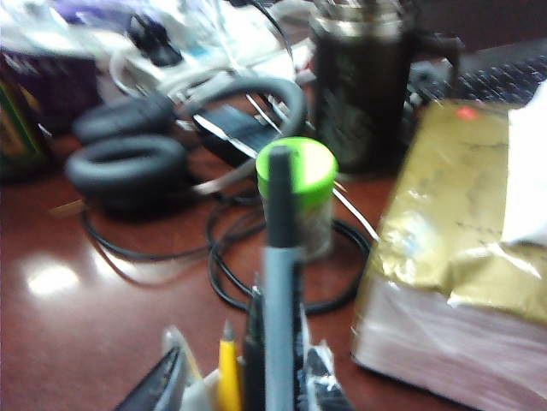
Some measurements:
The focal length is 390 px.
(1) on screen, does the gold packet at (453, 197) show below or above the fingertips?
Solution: Above.
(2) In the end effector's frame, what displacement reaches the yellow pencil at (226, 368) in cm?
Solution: Left: 0.6 cm, then down: 2.0 cm, then forward: 1.0 cm.
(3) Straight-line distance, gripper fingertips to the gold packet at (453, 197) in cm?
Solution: 14.4 cm.
